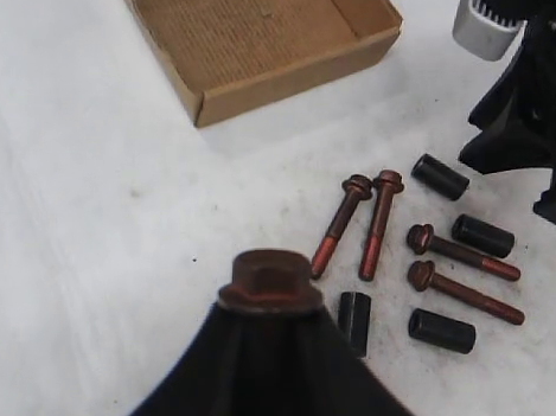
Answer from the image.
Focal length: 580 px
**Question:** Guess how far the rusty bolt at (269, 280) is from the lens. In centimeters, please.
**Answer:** Around 10.4 cm.

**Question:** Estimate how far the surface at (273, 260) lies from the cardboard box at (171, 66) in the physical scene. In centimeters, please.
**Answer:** Estimated: 27.9 cm.

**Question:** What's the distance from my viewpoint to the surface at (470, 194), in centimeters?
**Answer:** Approximately 40.6 cm.

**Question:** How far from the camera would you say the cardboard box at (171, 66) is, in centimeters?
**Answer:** About 36.0 cm from the camera.

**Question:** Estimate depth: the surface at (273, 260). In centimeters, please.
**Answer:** Somewhere near 10.7 cm.

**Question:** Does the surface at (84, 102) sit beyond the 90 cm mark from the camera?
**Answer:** Nope

